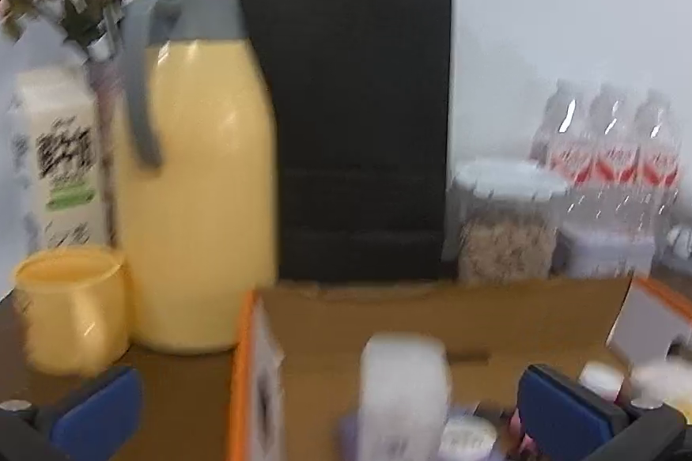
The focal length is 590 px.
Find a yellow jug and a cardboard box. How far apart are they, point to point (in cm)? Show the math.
Yellow jug: at (192, 136), depth ≈ 43.3 cm
Cardboard box: at (302, 336), depth ≈ 45.0 cm
Offset across the image ≈ 17.3 cm
Depth offset = 45.0 - 43.3 = 1.7 cm
Distance = sqrt(offset across the image^2 + depth offset^2) = sqrt(17.3^2 + 1.7^2) = 17.4 cm
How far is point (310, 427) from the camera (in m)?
0.38
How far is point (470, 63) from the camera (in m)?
0.67
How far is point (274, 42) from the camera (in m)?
0.56
